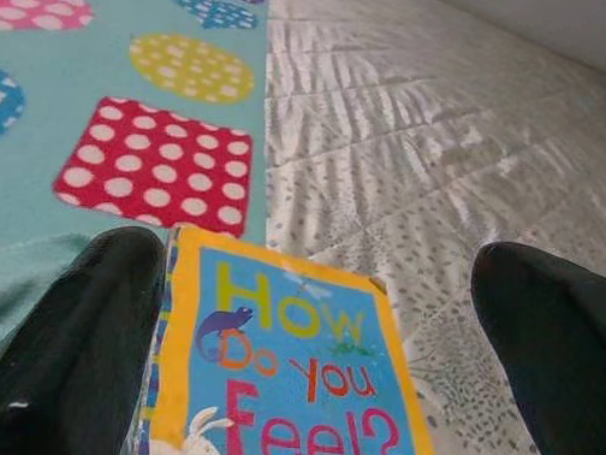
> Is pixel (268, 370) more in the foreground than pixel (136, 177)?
Yes
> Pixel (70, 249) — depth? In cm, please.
26.7 cm
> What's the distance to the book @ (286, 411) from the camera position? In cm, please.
25.4 cm
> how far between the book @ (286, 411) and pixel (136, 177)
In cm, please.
20.3 cm
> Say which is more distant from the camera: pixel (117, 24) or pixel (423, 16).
Pixel (423, 16)
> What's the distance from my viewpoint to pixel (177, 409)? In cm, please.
22.6 cm
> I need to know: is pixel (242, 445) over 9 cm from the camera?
Yes
